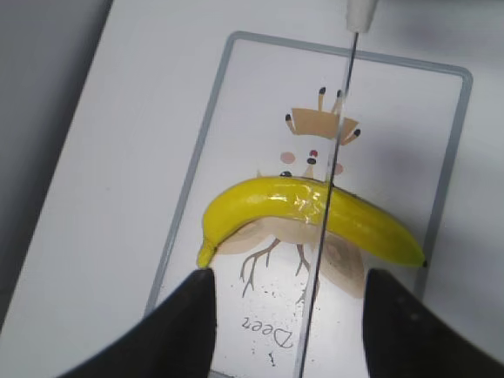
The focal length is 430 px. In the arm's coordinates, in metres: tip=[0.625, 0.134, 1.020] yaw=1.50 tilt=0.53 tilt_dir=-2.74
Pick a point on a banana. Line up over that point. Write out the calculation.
Banana: at (292, 198)
Spot straight below the gripper: (358, 260)
Gap right in the picture ~ -0.048 m
Gap up in the picture ~ 0.049 m
Picture right, in the arm's axes = (cos(yaw), sin(yaw)) = (cos(1.50), sin(1.50)) = (0.071, 0.997)
Picture up, in the arm's axes = (-sin(yaw), cos(yaw)) = (-0.997, 0.071)
Move = gap right * picture right + gap up * picture up = -0.048 * (0.071, 0.997) + 0.049 * (-0.997, 0.071) = (-0.052, -0.044) m
Goal = tip + move = (0.625, 0.134) + (-0.052, -0.044) = (0.573, 0.090) m
Length of the move = sqrt((-0.052)**2 + (-0.044)**2) = 0.068 m
Lined up to begin with (within 0.02 m)? 0.068 >= 0.02, so no
